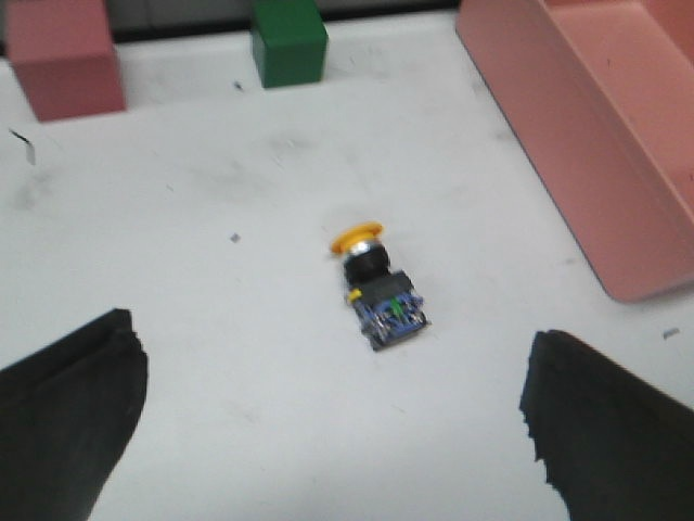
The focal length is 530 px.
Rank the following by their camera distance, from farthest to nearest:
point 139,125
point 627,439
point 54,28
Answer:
1. point 139,125
2. point 54,28
3. point 627,439

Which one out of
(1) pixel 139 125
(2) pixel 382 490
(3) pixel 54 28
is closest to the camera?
(2) pixel 382 490

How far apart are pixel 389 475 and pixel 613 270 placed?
202 mm

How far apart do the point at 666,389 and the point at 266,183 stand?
301 millimetres

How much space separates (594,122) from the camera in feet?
1.13

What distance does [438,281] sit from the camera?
364 millimetres

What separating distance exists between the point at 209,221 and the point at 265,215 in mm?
37

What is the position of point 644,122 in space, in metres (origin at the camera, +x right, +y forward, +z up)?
(0.255, 0.460, 0.098)

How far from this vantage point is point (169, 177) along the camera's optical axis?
0.37 metres

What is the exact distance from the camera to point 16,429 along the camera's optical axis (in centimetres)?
6.6

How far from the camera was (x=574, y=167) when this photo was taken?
37.5cm

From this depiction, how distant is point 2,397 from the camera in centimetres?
6.6

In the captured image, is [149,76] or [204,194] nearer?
[204,194]

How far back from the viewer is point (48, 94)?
356mm

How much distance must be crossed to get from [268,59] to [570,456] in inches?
14.21

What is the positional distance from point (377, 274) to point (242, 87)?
193 mm

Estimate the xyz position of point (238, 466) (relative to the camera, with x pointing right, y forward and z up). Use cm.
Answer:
(-6.0, 29.2, -12.5)

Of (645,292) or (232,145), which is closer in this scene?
(645,292)

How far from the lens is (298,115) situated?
41.3cm

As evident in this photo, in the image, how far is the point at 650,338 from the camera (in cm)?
36.7

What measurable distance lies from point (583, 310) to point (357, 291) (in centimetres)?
16.4

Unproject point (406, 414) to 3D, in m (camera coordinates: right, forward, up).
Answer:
(0.035, 0.319, -0.106)

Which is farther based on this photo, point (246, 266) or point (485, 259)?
point (485, 259)
